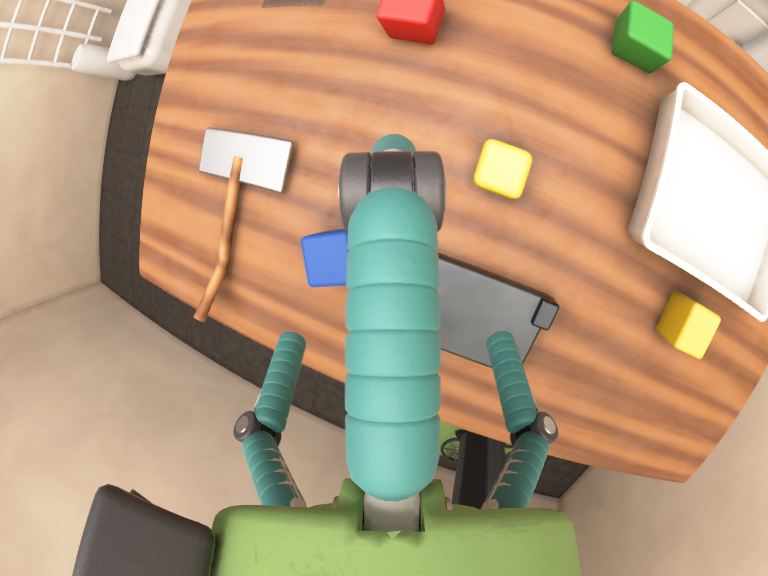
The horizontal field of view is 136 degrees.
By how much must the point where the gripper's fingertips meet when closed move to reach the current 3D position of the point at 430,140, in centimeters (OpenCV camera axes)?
(3.9, -14.2, 15.1)

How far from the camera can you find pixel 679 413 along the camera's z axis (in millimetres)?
275

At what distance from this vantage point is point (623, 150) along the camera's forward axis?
0.765ft

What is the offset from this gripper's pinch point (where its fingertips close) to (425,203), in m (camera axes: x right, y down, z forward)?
(0.001, -0.015, -0.087)

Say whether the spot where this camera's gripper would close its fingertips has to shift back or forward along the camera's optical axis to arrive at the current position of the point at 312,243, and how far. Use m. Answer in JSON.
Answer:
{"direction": "forward", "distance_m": 0.157}

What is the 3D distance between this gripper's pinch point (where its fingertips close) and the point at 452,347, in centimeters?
20.2

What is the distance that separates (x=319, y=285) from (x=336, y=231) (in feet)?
0.174

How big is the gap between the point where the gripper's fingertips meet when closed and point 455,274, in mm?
175

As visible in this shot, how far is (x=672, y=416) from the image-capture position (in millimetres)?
279

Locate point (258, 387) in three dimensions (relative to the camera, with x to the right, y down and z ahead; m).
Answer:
(-0.684, 0.543, 1.623)

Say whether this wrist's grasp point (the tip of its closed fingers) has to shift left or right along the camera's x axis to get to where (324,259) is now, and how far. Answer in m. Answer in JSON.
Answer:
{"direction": "left", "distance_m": 0.059}

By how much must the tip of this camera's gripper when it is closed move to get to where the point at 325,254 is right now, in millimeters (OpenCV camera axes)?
(-58, -33, 157)

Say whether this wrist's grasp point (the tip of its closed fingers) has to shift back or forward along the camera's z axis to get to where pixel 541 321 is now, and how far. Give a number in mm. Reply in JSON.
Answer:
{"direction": "forward", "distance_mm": 145}

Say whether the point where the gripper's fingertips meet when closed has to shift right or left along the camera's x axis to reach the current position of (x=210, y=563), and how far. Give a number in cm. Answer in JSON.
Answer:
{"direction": "left", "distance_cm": 3.2}

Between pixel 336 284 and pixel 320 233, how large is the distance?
0.051 meters

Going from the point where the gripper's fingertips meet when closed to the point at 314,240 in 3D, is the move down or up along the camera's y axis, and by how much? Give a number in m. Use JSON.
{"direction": "up", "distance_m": 0.045}

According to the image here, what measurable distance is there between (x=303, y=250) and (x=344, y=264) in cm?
4.3

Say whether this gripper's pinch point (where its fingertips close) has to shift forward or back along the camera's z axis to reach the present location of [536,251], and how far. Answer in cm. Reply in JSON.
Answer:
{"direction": "forward", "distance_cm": 15.3}

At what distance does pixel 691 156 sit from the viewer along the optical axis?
0.205 metres

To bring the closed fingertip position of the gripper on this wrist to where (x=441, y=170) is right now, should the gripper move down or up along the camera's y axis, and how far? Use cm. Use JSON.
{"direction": "up", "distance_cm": 2.0}
